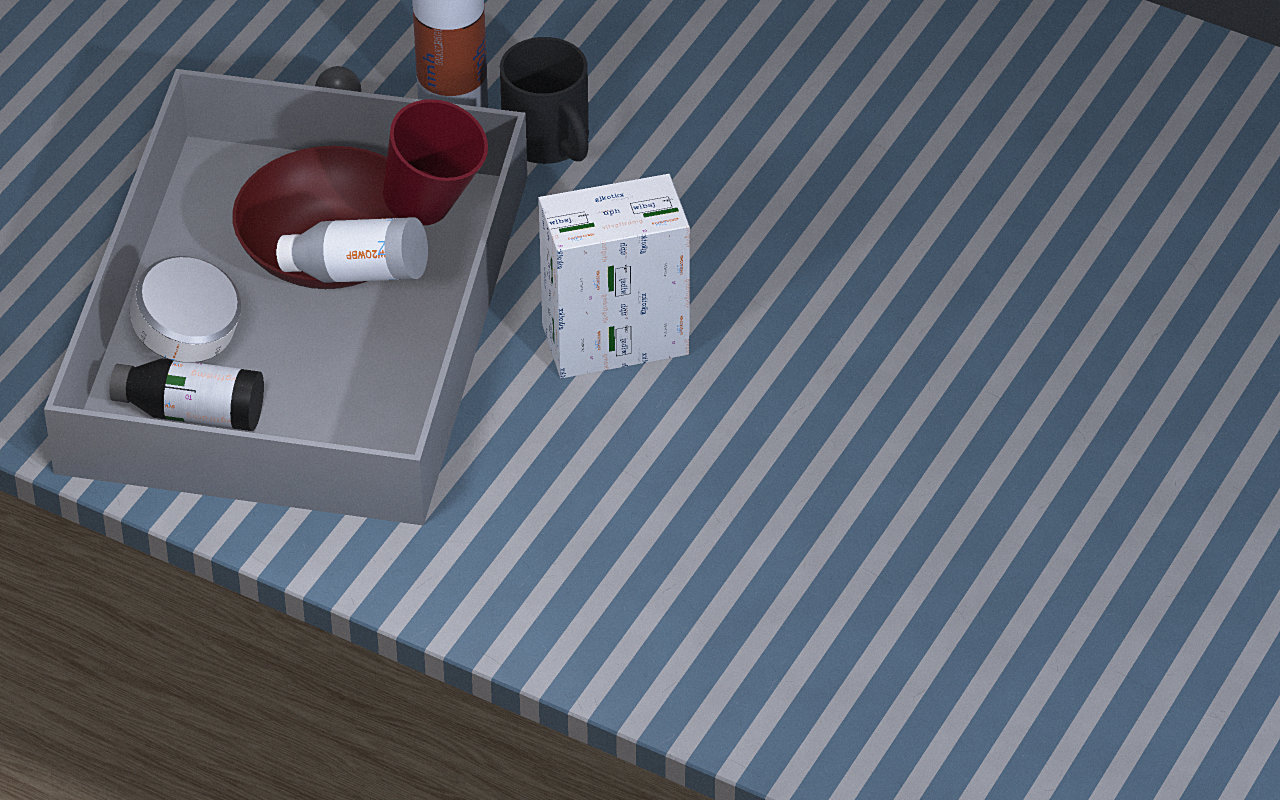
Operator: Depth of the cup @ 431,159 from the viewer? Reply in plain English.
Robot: Estimated at 3.61 m.
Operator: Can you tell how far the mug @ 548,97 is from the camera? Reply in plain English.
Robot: About 3.66 m from the camera.
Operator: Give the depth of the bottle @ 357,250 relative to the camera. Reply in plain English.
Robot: Roughly 3.51 m.
